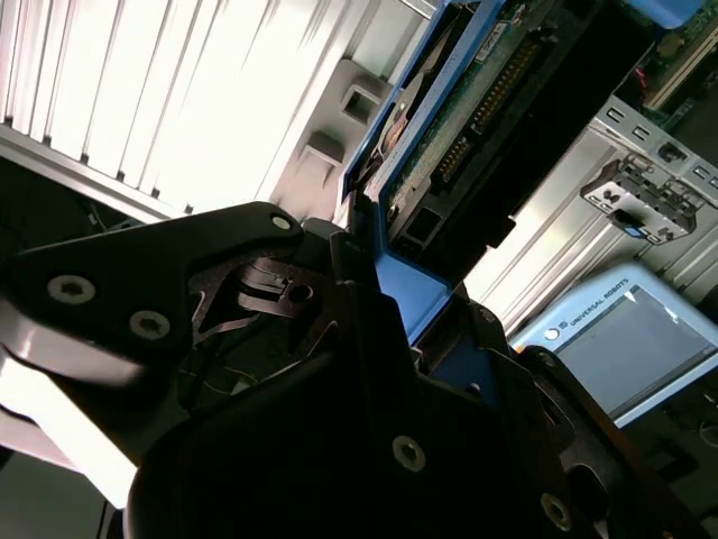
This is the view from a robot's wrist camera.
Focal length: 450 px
> Seen from the camera, which is farther off, the bare circuit board seen at (482,94) or the point at (54,57)? Tell me briefly.
Farther: the point at (54,57)
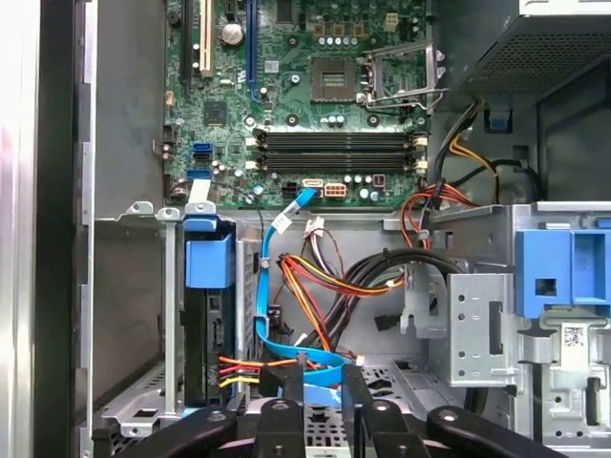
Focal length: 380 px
> Seen from the camera, which is farther off, the point at (404,322) or the blue clip seen at (208,262)? Tell me briefly.
Farther: the point at (404,322)
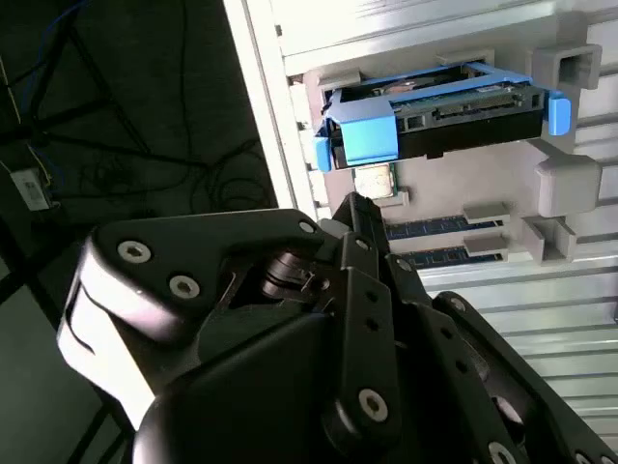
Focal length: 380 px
> Seen from the camera, which is farther off, the blue carrier seen at (367,140) or the point at (325,315)? Tell me briefly.
Farther: the blue carrier seen at (367,140)
